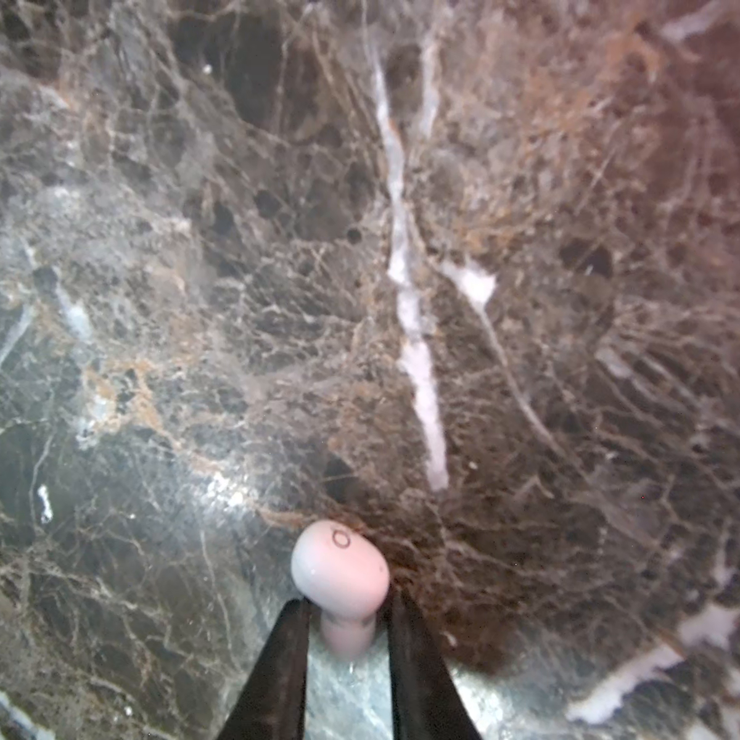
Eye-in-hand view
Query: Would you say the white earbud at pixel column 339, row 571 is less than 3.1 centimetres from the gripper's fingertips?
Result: Yes.
